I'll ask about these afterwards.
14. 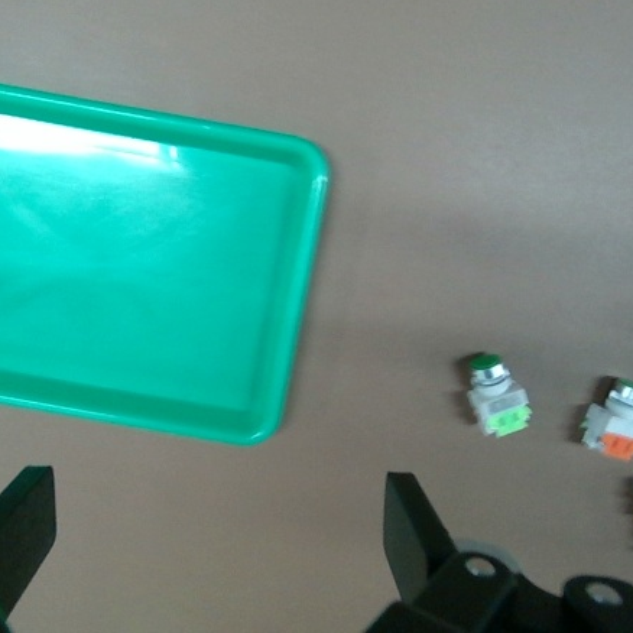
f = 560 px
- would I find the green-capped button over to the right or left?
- Right.
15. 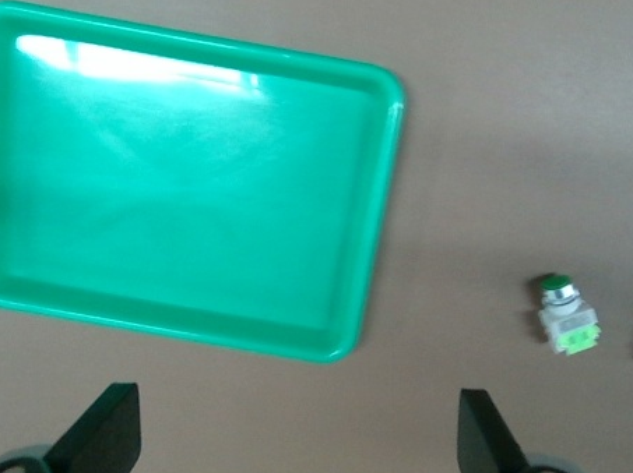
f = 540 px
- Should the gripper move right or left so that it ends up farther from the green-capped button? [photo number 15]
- Left.
